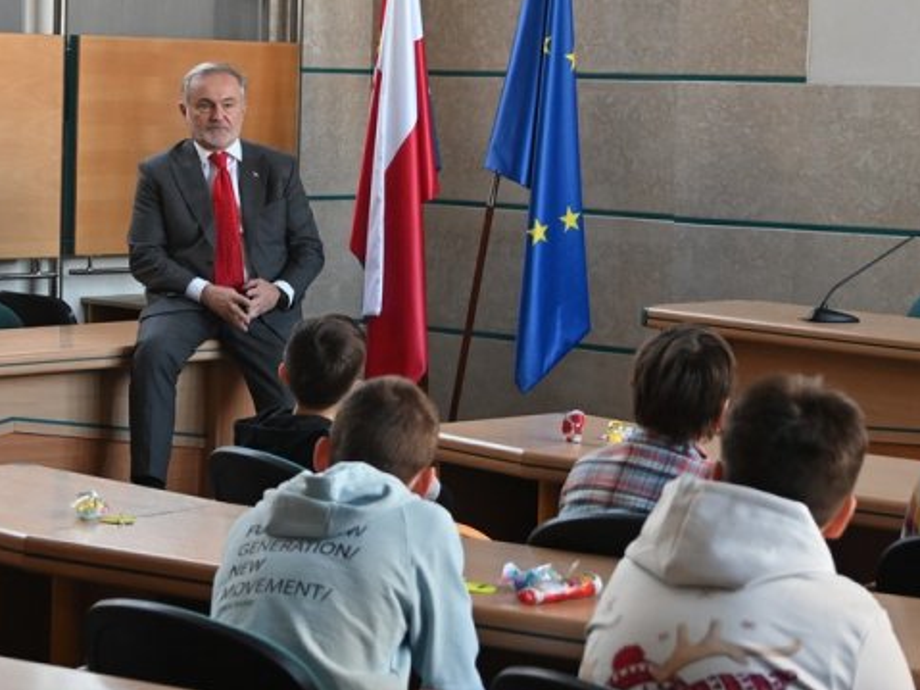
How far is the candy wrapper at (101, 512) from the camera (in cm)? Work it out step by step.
Edge pixels: (71, 509), (134, 517)
Actual size ≈ 10.9 cm
Apparent size = √((134 − 71)² + (517 − 509)²) = 64 px
Focal length ≈ 2040 px
Depth = focal length × actual size ÷ apparent size = 2040 × 10.9 ÷ 64 = 347.4 cm
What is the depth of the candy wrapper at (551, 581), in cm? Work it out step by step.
Edge pixels: (502, 583), (602, 586)
Actual size ≈ 14.7 cm
Apparent size = √((602 − 502)² + (586 − 583)²) = 100 px
Depth = focal length × actual size ÷ apparent size = 2040 × 14.7 ÷ 100 = 299.9 cm
